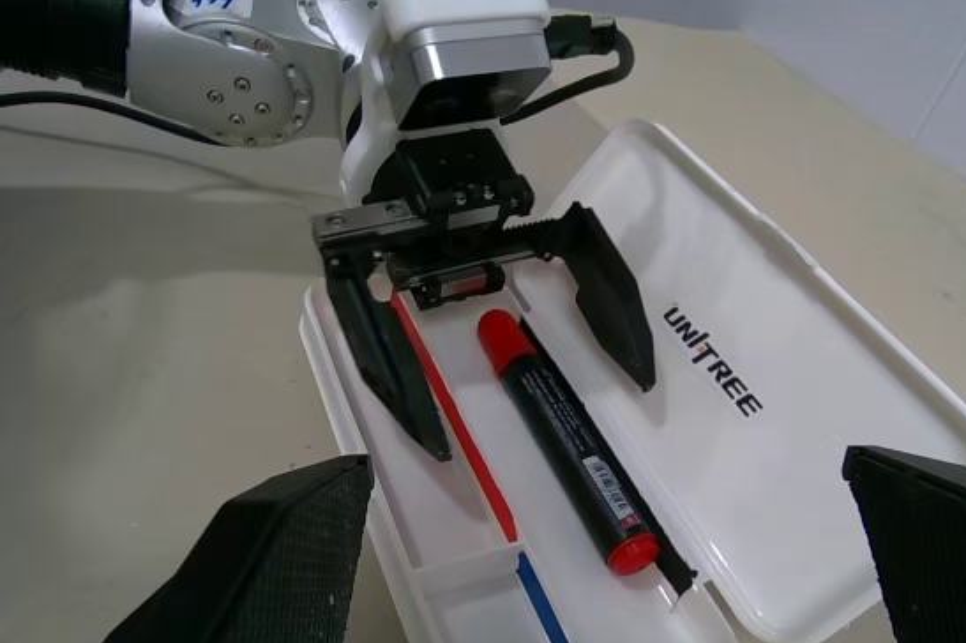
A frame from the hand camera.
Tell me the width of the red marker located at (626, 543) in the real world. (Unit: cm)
1.8
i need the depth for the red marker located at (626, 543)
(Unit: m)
0.219
